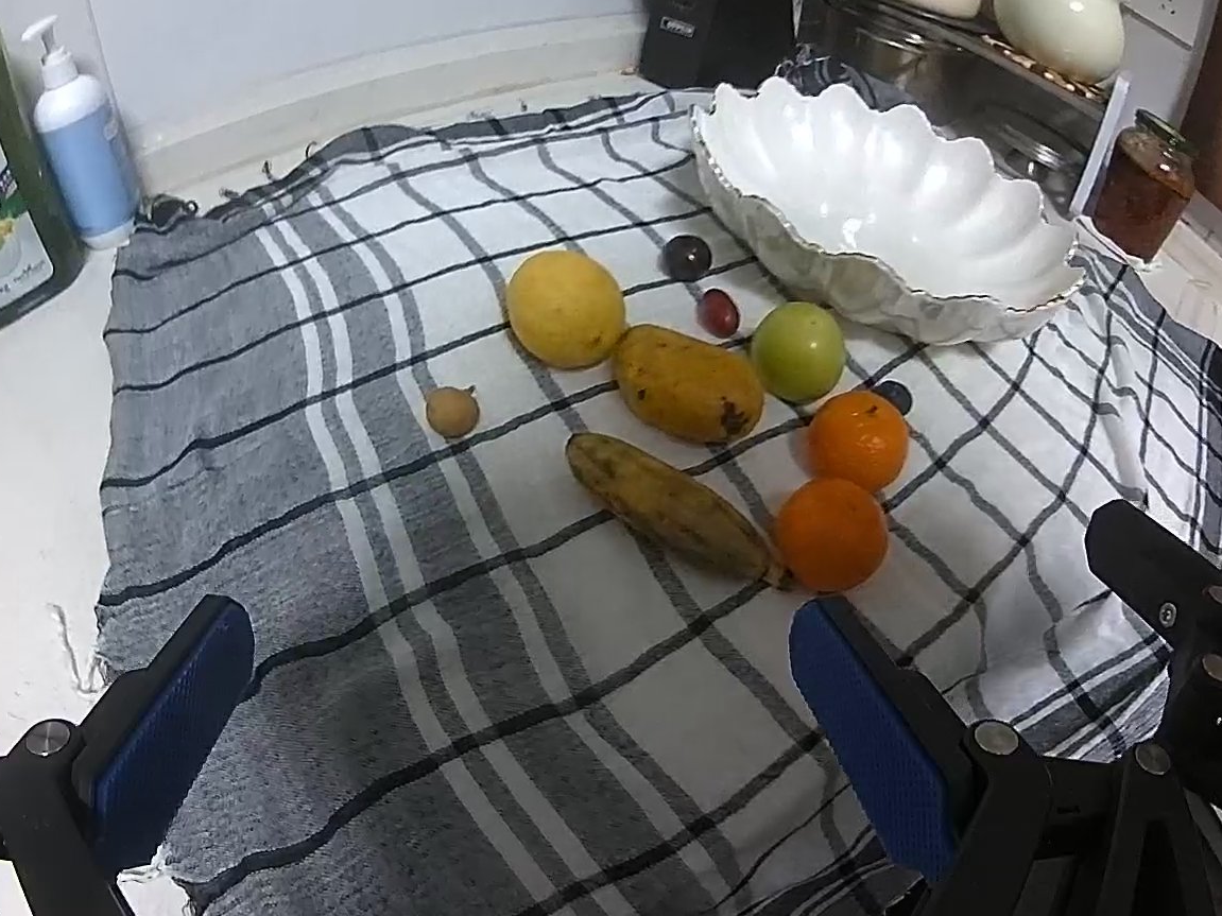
**Question:** With y pointing up, when moving the mouse from the green apple to the banana, is the vertical offset negative or positive?
**Answer:** negative

**Question:** Someone facing the camera is told to glance toward the white scalloped bowl at (891, 222). With 12 o'clock straight ahead, should they glance nearer 3 o'clock or 9 o'clock?
**Answer:** 9 o'clock

**Question:** In top-left-origin pixel coordinates, would checking whether the y of the lemon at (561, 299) is below the y of the knife block at (726, 26) numerically return true?
**Answer:** no

**Question:** Someone behind the camera is looking at the lemon. Which way should they turn their head to see the green apple, left or right?
**Answer:** right

**Question:** With sorted(objs, key=lambda o: -o.x), would the green apple appear before or after a detection at the image's centre column?
**Answer:** before

**Question:** If a waterline drawn on the image rose steadily from its bottom edge, which of the green apple or the banana would it reach first?
**Answer:** the banana

